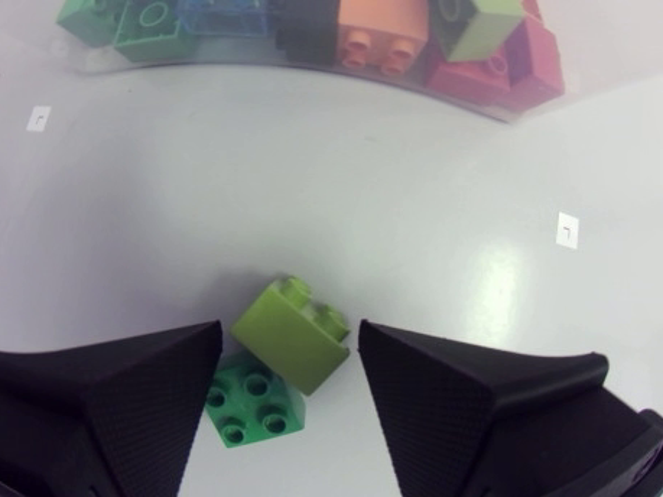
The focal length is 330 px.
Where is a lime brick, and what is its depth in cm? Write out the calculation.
Position in the image: (291, 335)
Endpoints: (257, 298), (335, 368)
Size in the image = sqrt((335 - 257)^2 + (368 - 298)^2) = 105 px
Actual size: about 3.5 cm
Distance = focal length * actual size / size in the image = 330 * 3.5 / 105 = 11.0 cm
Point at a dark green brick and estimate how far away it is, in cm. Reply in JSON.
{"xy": [257, 402], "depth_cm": 10.6}
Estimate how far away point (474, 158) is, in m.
0.120
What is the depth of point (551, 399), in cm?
3.9
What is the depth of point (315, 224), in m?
0.123
